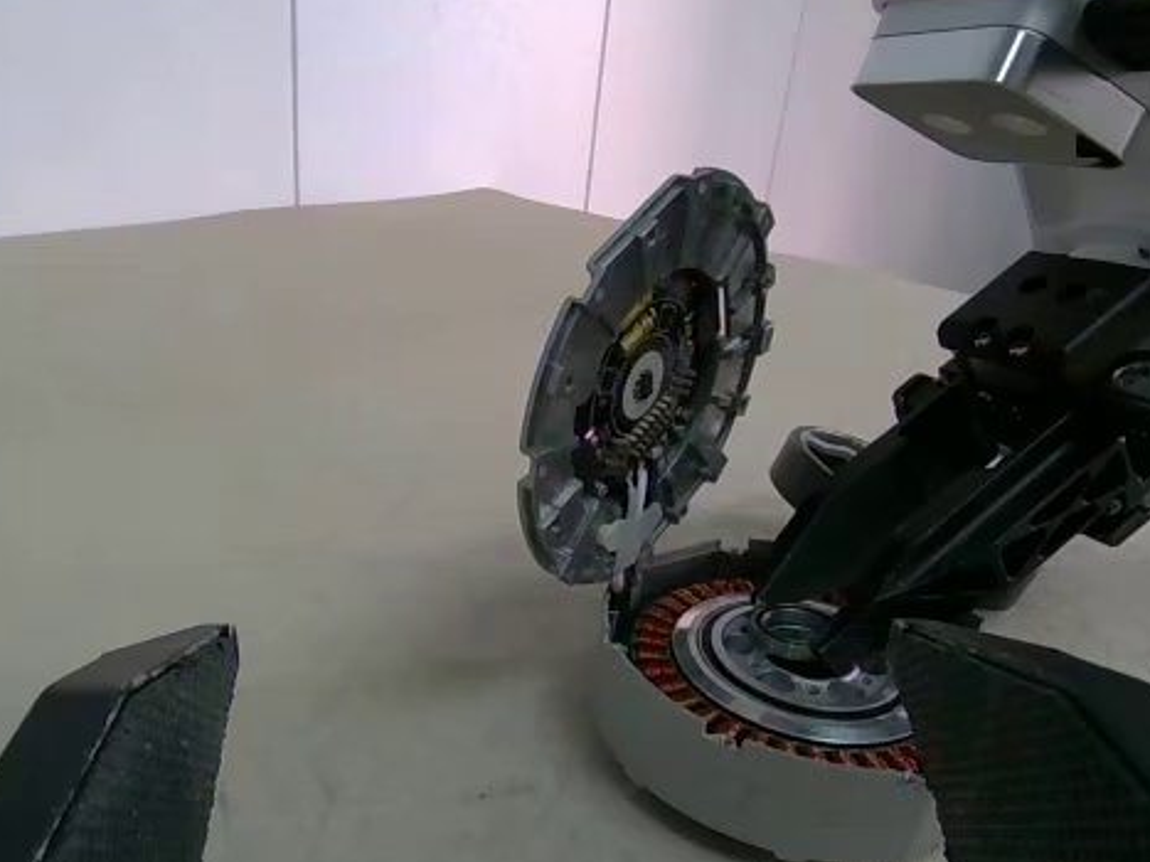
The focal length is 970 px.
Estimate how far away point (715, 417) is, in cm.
22.0
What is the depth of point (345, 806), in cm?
20.6
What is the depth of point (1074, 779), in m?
0.07
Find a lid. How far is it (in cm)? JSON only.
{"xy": [648, 355], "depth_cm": 19.8}
